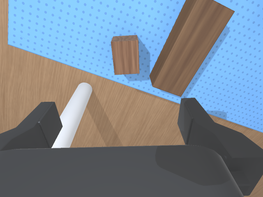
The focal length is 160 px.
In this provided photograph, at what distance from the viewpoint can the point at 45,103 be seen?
4.11 inches

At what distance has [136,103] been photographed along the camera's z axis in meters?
1.08

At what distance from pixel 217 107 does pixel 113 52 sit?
0.23m

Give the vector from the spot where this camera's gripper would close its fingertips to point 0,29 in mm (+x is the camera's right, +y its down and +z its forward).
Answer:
(-656, -361, 723)

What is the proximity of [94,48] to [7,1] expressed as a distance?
832 millimetres

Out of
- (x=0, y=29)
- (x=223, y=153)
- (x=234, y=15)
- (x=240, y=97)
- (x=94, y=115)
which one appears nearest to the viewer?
(x=223, y=153)

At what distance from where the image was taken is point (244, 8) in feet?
0.76

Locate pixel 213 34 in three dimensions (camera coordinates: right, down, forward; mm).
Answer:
(103, -81, 205)

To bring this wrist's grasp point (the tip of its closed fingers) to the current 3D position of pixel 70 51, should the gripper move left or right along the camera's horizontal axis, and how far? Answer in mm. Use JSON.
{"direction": "left", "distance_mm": 87}

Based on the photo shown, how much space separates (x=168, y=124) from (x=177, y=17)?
100.5 cm

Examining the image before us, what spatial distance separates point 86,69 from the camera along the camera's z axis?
0.27 metres

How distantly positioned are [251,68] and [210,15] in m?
0.14

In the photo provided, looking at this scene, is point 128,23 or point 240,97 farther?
point 240,97

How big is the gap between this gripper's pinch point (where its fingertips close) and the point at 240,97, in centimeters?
28.7

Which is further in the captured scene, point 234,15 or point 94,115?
point 94,115

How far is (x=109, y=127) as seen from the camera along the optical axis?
3.867 feet

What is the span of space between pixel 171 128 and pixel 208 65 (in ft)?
3.21

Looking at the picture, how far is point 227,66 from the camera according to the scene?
27.4 cm

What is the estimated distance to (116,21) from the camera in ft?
0.77

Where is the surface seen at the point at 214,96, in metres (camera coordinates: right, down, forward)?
(0.154, -0.003, 0.303)

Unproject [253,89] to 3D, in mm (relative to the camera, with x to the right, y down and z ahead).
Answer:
(221, -16, 297)

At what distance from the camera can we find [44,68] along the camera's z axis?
94.4 cm

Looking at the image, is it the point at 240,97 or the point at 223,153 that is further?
the point at 240,97

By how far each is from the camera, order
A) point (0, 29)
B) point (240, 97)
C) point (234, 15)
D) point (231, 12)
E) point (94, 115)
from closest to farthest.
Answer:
point (231, 12)
point (234, 15)
point (240, 97)
point (0, 29)
point (94, 115)

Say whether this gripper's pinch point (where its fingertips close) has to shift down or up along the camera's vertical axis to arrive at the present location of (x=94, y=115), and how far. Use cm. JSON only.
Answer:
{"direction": "down", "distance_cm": 11.0}

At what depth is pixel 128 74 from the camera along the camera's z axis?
27.8 cm

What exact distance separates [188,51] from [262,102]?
0.21 metres
